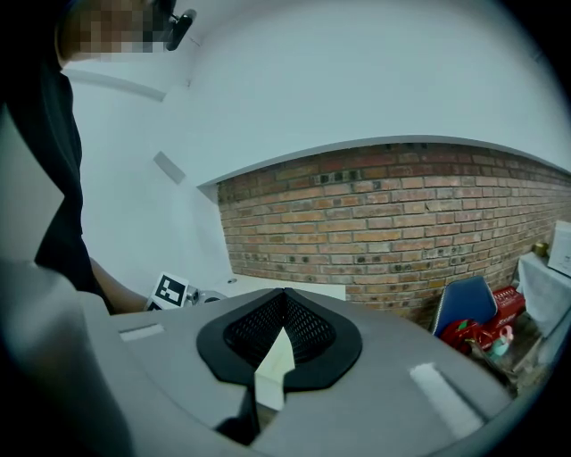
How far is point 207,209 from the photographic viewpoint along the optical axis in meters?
0.84

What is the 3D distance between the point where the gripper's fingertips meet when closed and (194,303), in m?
0.23

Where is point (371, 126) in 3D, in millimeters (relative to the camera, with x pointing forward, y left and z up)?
(369, -312, 354)

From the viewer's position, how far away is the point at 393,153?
0.47 meters

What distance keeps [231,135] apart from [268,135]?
0.726 ft

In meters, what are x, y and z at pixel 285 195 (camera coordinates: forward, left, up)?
(0.710, -0.003, 0.160)

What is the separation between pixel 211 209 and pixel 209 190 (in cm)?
13.2

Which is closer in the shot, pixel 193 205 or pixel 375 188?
pixel 375 188

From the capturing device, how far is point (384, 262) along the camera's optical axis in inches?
22.55

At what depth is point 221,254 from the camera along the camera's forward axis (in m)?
0.92

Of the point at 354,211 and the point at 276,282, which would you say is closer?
the point at 354,211

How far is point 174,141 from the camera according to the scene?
2.249ft

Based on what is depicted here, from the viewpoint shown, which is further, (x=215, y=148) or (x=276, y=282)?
(x=276, y=282)

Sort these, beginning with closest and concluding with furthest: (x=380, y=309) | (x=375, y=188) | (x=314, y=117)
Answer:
(x=314, y=117), (x=375, y=188), (x=380, y=309)

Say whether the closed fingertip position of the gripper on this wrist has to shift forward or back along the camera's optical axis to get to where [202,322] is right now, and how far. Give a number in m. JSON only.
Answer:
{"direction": "back", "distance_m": 0.057}

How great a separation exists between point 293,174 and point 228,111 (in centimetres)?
49.8

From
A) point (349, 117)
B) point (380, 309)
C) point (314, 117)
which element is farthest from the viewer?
point (380, 309)

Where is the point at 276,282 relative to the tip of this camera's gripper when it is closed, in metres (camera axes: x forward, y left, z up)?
(0.694, 0.045, -0.306)

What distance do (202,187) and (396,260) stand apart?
3.981ft

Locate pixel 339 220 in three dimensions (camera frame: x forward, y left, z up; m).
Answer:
(0.626, -0.267, 0.024)

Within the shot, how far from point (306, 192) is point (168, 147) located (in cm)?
89.2

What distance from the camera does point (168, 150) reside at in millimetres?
602

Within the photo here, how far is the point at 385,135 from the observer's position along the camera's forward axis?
35.9cm

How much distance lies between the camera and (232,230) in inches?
35.37

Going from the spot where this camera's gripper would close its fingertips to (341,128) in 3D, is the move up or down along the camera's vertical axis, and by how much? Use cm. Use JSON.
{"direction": "up", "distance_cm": 40.9}

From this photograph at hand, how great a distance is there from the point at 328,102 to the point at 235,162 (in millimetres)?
491

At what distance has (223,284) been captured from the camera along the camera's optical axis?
2.715ft
